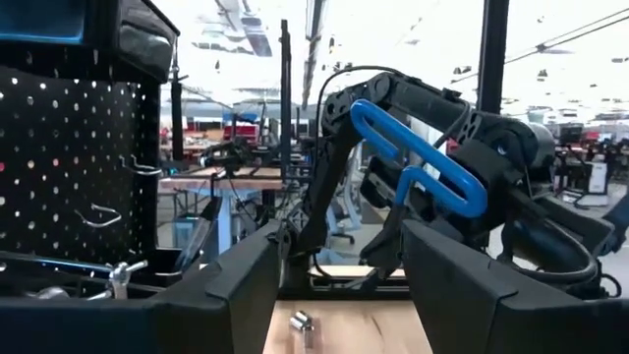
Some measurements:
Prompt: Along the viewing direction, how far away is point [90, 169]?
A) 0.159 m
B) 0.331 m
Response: B

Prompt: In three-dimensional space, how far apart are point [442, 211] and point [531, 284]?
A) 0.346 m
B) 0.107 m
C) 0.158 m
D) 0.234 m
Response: D

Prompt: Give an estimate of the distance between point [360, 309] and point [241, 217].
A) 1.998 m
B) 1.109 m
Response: A

